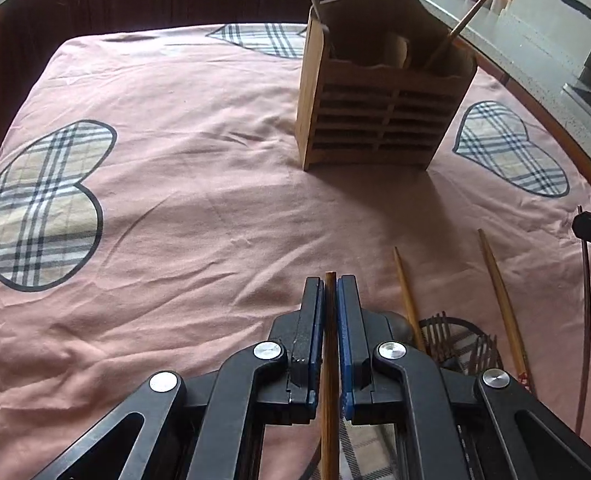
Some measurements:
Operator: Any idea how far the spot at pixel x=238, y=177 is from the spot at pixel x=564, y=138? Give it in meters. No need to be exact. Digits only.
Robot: 0.54
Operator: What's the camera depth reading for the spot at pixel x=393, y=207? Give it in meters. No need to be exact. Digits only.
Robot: 0.30
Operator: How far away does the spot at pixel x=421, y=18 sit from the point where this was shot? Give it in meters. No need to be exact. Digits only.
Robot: 0.25
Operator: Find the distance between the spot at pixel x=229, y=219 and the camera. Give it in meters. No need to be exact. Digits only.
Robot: 0.27
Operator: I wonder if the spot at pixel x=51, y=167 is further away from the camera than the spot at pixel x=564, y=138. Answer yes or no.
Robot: no
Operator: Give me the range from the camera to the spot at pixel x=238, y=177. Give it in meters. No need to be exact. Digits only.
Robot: 0.30
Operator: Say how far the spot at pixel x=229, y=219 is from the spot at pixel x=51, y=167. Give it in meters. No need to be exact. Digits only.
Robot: 0.21
